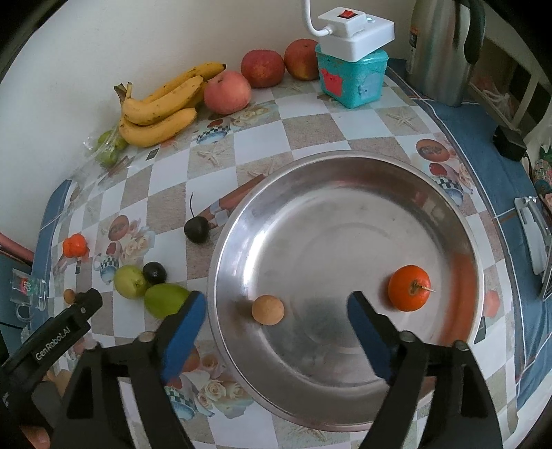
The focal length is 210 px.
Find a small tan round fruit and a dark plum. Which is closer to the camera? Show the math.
Small tan round fruit: pixel (267, 309), depth: about 15.6 cm
Dark plum: pixel (154, 272), depth: about 19.1 cm
Compare the depths: 15.6 < 19.1
Closer to the camera: small tan round fruit
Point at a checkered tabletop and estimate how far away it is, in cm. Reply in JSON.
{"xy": [311, 135], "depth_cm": 22.9}
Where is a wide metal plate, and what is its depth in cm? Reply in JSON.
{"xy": [345, 193], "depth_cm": 19.2}
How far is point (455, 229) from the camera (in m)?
0.138
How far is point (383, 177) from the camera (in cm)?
17.5
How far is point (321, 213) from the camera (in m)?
0.193
